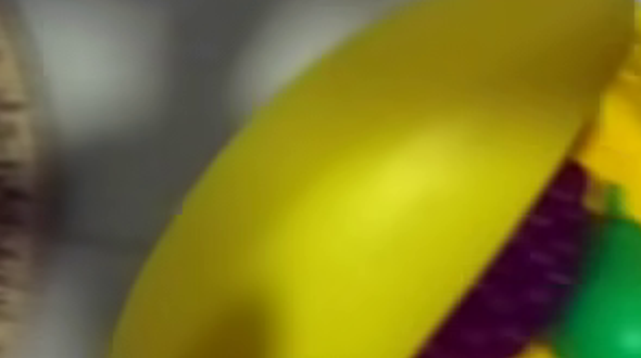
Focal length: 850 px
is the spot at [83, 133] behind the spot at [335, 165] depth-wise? yes
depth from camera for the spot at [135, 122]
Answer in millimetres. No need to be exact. 339 mm
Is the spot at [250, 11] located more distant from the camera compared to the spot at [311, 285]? yes
